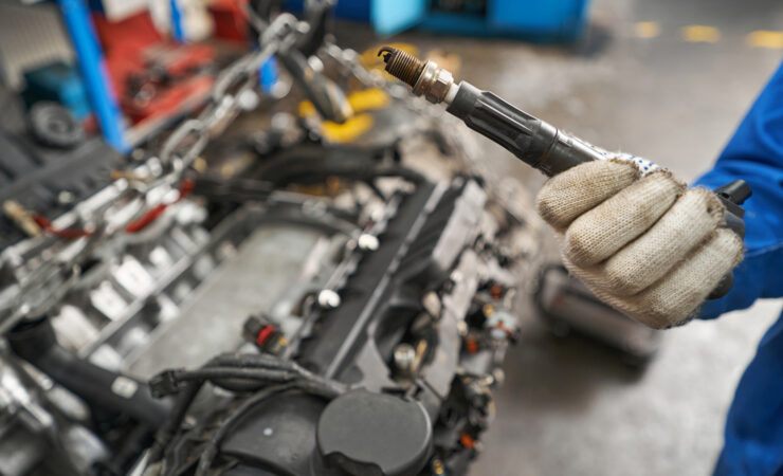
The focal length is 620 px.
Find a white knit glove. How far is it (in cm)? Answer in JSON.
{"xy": [640, 237], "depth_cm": 30.2}
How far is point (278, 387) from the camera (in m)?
0.370
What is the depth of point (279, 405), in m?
0.371
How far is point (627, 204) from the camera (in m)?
0.293
